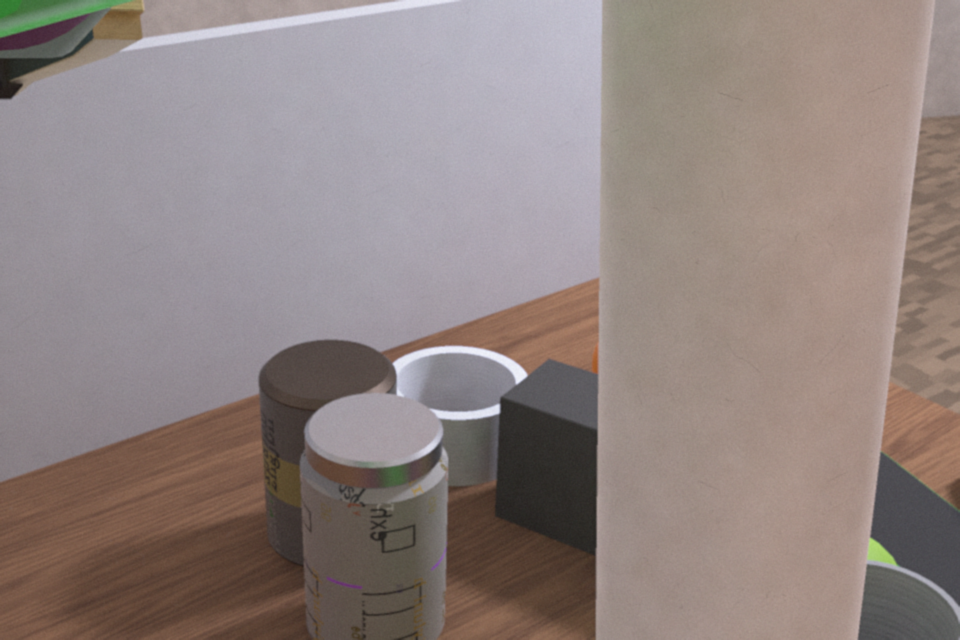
Prompt: Guess how far the spot at column 713, row 587 is from the lens. (in centimeters) No need to be exact.
Response: The camera is 35 cm from the spot at column 713, row 587.

Prompt: How far back from the lens is the jar located at column 374, row 519? (in centimeters) No need to be exact.
Response: Roughly 58 cm.

Prompt: camera to the spot at column 110, row 376 distance pls
(in centimeters) No need to be exact.
Response: It's roughly 78 cm from the lens.

Prompt: What's the extra depth of the spot at column 482, row 361 beyond the spot at column 587, row 569? (in centimeters) No need to be exact.
Response: About 12 cm.

Prompt: From the camera, how far is the spot at column 307, row 615? (in centimeters) No need to be exact.
Response: Depth: 63 cm.

Prompt: Tell me how far into the scene the spot at column 916, row 563 sits, measured from the camera. (in centimeters) No need to be exact.
Response: 70 cm.

Prompt: From where this photo was taken, how far away is the spot at column 275, row 453? (in centimeters) No need to be exact.
Response: Looks like 66 cm.

